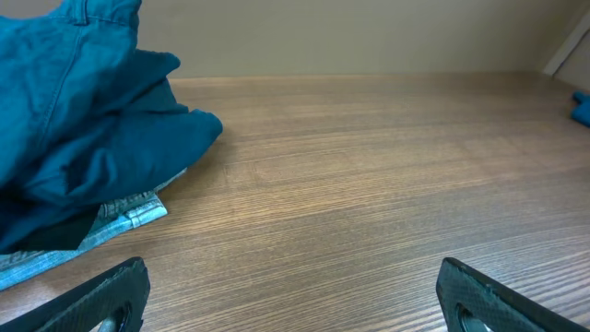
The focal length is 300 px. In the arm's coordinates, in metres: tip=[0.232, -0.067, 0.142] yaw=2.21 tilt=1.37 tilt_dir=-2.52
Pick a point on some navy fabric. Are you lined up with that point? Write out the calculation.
Navy fabric: at (101, 137)
Spot straight below the gripper: below the image
Error right in the image ~ -0.159 m
Error up in the image ~ 0.157 m
Image right, in the arm's axes = (cos(yaw), sin(yaw)) = (cos(2.21), sin(2.21)) = (-0.597, 0.803)
Image up, in the arm's axes = (-sin(yaw), cos(yaw)) = (-0.803, -0.597)
Move = error right * image right + error up * image up = -0.159 * (-0.597, 0.803) + 0.157 * (-0.803, -0.597) = (-0.031, -0.221) m
Goal = tip + move = (0.232, -0.067) + (-0.031, -0.221) = (0.201, -0.288) m
Length of the move = sqrt((-0.031)**2 + (-0.221)**2) = 0.223 m
Lined up (within 0.02 m)? 0.223 >= 0.02, so no
